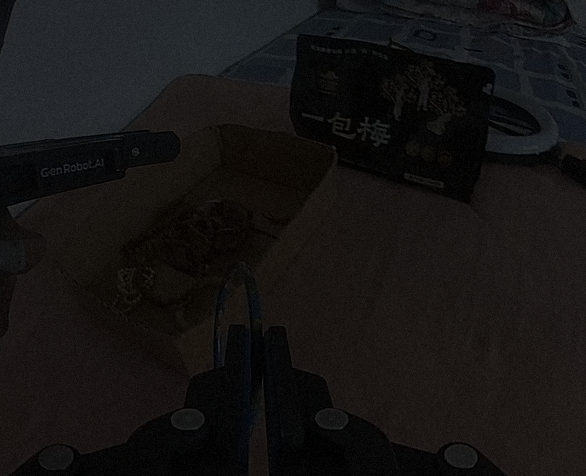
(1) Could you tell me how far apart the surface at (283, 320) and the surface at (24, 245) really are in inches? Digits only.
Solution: 8.9
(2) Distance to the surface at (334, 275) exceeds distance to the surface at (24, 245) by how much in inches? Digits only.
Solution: 8.5
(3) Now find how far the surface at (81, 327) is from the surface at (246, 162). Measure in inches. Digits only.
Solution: 10.4
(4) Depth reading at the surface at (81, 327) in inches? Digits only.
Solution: 13.9
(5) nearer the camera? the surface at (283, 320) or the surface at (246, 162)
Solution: surface at (283, 320)
